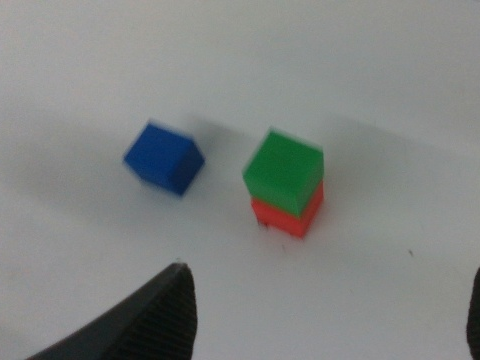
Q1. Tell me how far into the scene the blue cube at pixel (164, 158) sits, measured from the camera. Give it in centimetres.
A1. I'd estimate 43.0 cm.

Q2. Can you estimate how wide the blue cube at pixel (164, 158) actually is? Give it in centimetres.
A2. Best guess: 6.5 cm.

